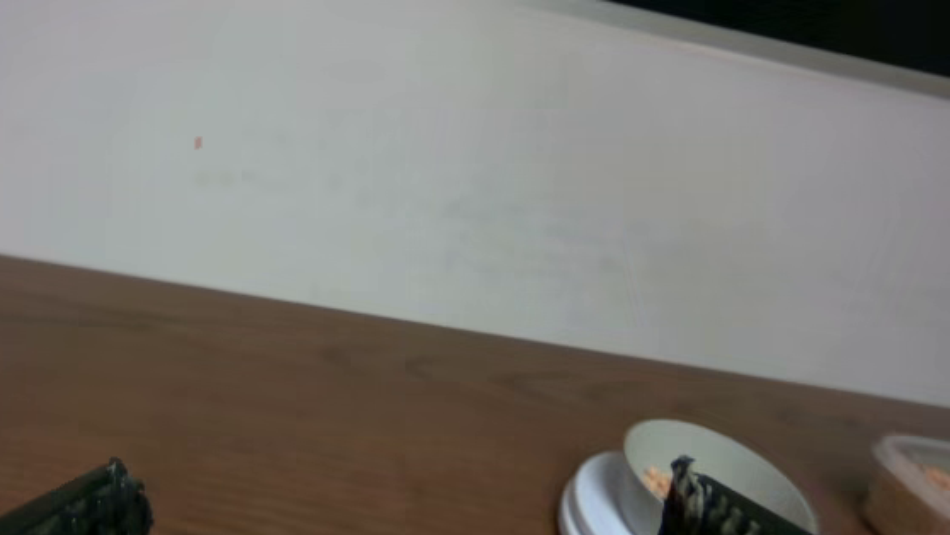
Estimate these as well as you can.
fingertips to the bowl at 661,440, forward component along the approach axis only? A rough figure will do. 0.26 meters
Tell me which way, left or right, the TCP should go for the bowl at 661,440. Right
